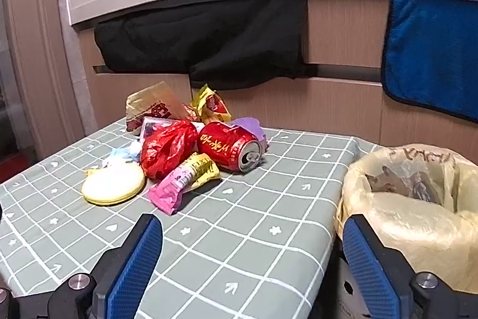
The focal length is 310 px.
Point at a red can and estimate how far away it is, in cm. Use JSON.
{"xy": [230, 152], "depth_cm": 45.9}
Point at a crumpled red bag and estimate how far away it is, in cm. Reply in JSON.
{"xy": [166, 147], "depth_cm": 44.5}
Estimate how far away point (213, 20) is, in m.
0.598
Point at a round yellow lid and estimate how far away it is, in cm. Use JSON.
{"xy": [114, 185], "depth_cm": 43.7}
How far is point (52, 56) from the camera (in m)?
0.828
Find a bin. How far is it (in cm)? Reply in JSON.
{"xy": [425, 223], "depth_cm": 29.0}
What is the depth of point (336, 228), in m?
0.352
